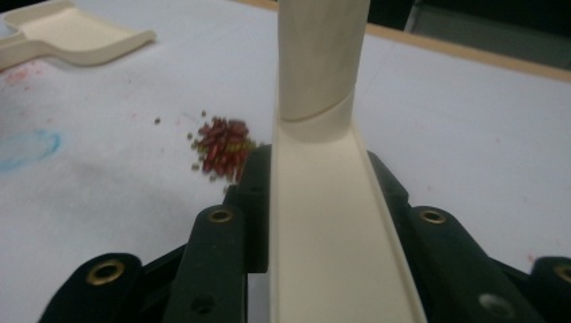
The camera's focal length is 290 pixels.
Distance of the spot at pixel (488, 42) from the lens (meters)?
1.370 m
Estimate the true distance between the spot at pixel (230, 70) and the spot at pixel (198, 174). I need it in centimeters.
16.1 cm
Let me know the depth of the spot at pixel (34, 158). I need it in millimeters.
231 mm
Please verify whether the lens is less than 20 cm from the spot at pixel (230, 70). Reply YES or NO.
NO
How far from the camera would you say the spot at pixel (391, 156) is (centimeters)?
25.4 cm
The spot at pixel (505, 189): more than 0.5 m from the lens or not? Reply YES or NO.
NO
